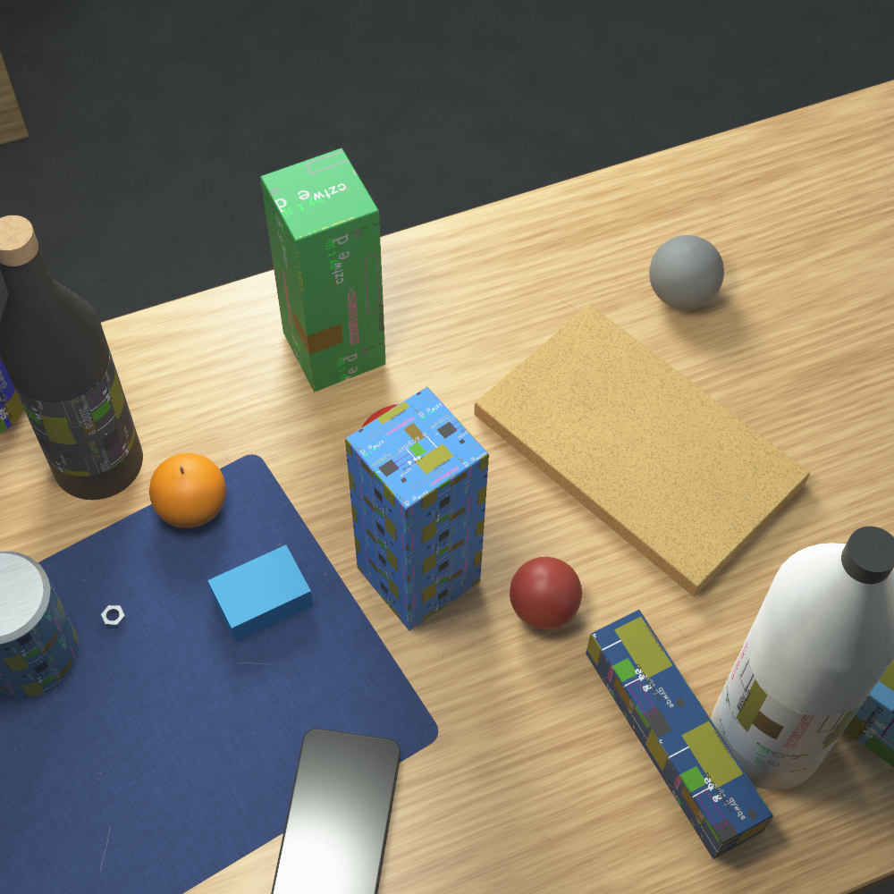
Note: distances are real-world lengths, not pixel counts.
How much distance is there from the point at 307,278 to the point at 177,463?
18.2cm

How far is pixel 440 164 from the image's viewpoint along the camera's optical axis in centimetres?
257.5

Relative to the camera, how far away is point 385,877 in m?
1.06

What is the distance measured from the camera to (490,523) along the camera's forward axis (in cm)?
120.9

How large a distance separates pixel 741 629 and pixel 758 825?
0.17 meters

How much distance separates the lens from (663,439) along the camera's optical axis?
1.23 metres

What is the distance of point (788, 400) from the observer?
1274mm

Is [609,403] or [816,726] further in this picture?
[609,403]

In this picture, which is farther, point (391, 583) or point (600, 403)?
point (600, 403)

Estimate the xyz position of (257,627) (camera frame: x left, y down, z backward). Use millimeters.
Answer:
(149, 141, -1149)

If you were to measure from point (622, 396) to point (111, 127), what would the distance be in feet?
5.38

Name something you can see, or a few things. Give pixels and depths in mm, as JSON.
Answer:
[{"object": "block", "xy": [260, 593], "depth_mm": 1144}, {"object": "ball", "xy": [545, 593], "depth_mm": 1118}]

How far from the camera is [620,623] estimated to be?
112.0 centimetres

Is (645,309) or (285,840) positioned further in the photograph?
(645,309)

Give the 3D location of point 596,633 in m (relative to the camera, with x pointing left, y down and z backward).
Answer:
(-0.114, 0.142, -1.115)

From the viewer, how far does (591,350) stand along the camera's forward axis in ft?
4.18

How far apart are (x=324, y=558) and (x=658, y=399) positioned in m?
0.31

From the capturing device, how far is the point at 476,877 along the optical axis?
1.06 meters
